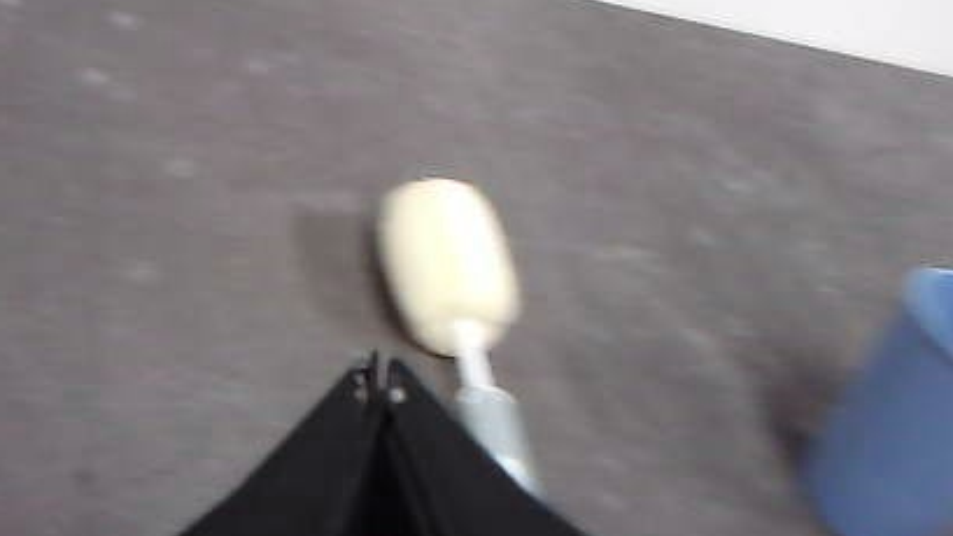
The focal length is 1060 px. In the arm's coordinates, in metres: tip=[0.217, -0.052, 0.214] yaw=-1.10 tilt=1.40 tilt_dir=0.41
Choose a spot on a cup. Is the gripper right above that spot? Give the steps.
Cup: at (949, 411)
Going straight down, the gripper lands: below the image
Gap right in the image ≈ 0.268 m
Gap up in the image ≈ 0.201 m
Image right, in the arm's axes = (cos(yaw), sin(yaw)) = (cos(-1.10), sin(-1.10)) = (0.454, -0.891)
Image up, in the arm's axes = (-sin(yaw), cos(yaw)) = (0.891, 0.454)
Move = gap right × image right + gap up × image up = 0.268 × (0.454, -0.891) + 0.201 × (0.891, 0.454) = (0.301, -0.148) m
Goal = tip + move = (0.217, -0.052) + (0.301, -0.148) = (0.518, -0.200) m
Length of the move = √(0.301² + (-0.148)²) = 0.335 m
Lined up (within 0.02 m)? 0.335 ≥ 0.02, so no
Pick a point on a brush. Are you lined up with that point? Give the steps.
Brush: at (453, 276)
Going straight down, the gripper lands: below the image
Gap right in the image ≈ 0.086 m
Gap up in the image ≈ 0.261 m
Image right, in the arm's axes = (cos(yaw), sin(yaw)) = (cos(-1.10), sin(-1.10)) = (0.454, -0.891)
Image up, in the arm's axes = (-sin(yaw), cos(yaw)) = (0.891, 0.454)
Move = gap right × image right + gap up × image up = 0.086 × (0.454, -0.891) + 0.261 × (0.891, 0.454) = (0.272, 0.042) m
Goal = tip + move = (0.217, -0.052) + (0.272, 0.042) = (0.489, -0.010) m
Length of the move = √(0.272² + 0.042²) = 0.275 m
Lined up (within 0.02 m)? 0.275 ≥ 0.02, so no
